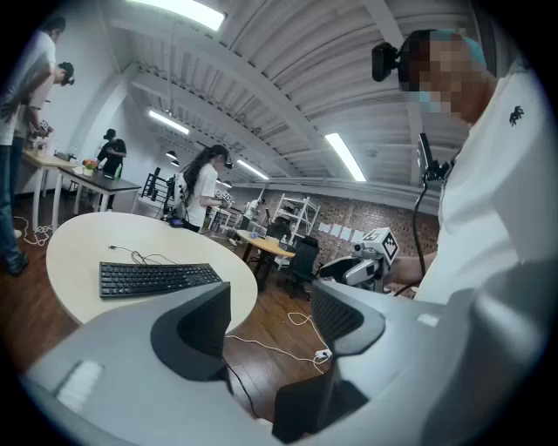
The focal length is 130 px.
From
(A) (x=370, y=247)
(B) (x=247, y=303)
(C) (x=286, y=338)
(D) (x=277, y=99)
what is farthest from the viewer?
(D) (x=277, y=99)

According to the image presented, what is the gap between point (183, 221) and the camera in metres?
0.949

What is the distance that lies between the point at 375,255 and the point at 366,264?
0.035 metres

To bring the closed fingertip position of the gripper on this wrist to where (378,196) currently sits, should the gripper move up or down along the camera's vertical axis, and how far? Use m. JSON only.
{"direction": "up", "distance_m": 0.559}

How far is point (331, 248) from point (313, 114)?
2.453 m

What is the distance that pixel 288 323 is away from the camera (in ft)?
4.120

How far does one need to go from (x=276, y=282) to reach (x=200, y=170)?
2.050m

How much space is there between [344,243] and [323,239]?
47.4 centimetres

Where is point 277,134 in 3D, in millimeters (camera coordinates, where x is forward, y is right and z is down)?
(2485, 48, -1844)

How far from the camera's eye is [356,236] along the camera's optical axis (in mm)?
2326

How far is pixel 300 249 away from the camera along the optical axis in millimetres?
2175

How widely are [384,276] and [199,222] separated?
1215 mm

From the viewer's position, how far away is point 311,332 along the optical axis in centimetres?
118.8

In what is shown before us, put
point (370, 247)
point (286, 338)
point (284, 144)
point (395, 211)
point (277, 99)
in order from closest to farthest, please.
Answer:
point (370, 247), point (286, 338), point (277, 99), point (395, 211), point (284, 144)

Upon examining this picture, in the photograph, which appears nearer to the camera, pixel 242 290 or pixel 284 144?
pixel 242 290

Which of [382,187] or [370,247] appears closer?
[370,247]

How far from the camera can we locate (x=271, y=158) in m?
3.043

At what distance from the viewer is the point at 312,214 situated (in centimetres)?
316.5

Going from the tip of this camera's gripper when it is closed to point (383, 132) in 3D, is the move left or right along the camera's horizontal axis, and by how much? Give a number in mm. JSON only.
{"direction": "right", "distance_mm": 1486}

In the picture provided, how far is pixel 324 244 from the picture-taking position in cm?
273.5

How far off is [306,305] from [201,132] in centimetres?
510.3

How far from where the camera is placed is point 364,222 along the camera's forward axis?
229.7cm

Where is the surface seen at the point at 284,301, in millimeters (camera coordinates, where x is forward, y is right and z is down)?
(1689, 130, 1129)

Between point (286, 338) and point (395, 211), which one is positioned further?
point (395, 211)

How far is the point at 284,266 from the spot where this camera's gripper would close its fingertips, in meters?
2.948

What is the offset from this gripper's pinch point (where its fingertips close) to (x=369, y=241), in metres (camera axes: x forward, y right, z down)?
(0.164, 0.215, -0.006)

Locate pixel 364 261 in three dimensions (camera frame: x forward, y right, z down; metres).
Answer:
(0.253, 0.195, 0.088)
